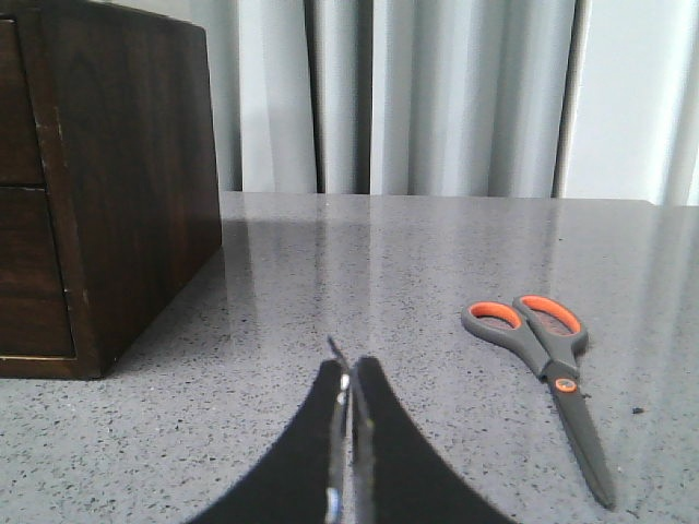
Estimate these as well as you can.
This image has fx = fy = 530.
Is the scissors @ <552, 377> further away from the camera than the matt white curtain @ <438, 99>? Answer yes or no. No
